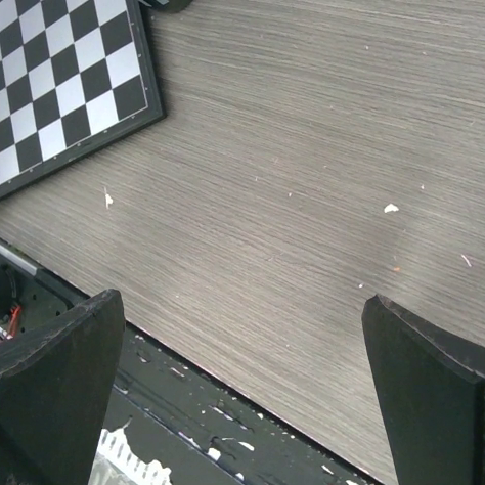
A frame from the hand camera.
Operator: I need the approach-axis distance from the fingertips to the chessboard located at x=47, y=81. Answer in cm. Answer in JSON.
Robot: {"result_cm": 36.1}
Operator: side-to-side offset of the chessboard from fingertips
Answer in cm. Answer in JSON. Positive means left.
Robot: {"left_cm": 21.4}
